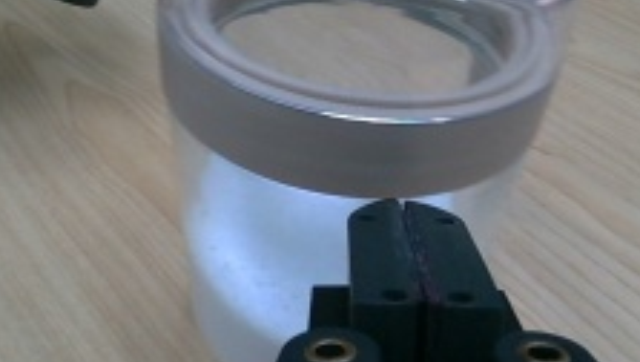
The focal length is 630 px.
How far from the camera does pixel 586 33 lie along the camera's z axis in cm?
33.0

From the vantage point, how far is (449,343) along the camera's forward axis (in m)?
0.076

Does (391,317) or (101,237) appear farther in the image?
(101,237)

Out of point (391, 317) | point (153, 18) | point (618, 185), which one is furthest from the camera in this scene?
point (153, 18)

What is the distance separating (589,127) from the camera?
0.863ft

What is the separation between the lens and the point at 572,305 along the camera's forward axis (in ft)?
0.621

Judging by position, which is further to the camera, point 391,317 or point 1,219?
point 1,219

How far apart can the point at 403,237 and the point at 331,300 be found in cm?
1.5

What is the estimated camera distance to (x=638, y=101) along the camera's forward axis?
0.926 ft

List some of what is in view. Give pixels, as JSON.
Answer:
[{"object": "jar", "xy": [345, 133]}]

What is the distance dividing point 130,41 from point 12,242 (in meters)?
0.124

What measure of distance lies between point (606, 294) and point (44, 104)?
0.704 feet

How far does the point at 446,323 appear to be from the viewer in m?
0.076

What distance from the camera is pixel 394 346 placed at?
0.078 metres

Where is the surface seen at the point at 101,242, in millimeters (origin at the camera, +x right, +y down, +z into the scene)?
(-67, 19, 196)

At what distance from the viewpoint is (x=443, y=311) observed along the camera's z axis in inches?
2.99

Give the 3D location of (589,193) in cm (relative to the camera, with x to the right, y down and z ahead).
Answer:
(10.2, 0.5, 23.1)
